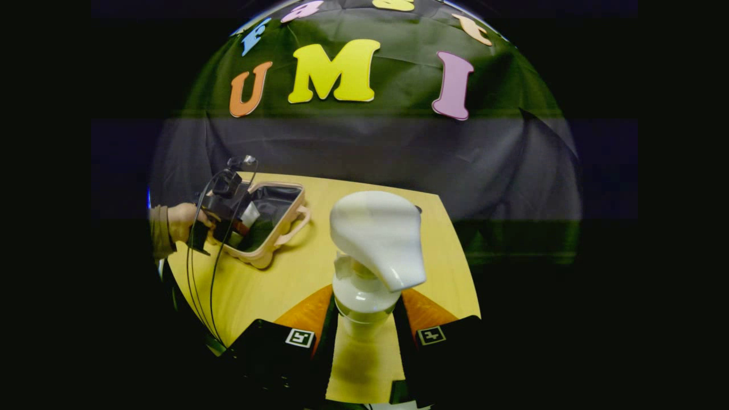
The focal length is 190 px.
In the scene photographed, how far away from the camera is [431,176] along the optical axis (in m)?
0.78

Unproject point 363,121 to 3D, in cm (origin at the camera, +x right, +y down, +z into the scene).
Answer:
(0.7, -44.9, 63.6)

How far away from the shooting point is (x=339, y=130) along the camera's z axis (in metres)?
0.67

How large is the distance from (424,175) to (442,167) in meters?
0.09

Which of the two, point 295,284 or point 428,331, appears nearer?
point 428,331

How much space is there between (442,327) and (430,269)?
0.42m

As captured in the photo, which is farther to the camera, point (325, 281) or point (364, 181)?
point (364, 181)

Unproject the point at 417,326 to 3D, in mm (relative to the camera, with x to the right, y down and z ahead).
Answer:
(30, 63, 82)

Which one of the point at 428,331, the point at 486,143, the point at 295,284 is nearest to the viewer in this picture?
the point at 428,331

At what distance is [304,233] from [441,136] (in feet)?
2.18

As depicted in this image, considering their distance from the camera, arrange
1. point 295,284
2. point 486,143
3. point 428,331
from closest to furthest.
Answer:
point 428,331
point 295,284
point 486,143

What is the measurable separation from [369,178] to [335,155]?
0.19m

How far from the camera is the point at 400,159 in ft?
2.42

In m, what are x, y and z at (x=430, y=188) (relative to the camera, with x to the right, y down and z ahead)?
(0.320, -0.178, 0.825)

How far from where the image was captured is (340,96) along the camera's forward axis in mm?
566

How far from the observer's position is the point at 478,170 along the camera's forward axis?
72.1cm

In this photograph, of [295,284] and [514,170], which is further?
[514,170]

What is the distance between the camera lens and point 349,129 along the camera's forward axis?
2.188ft

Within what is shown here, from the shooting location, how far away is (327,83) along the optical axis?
0.53 meters

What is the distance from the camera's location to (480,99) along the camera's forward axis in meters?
0.48

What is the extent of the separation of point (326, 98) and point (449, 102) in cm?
48.1

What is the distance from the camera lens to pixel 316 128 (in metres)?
0.68
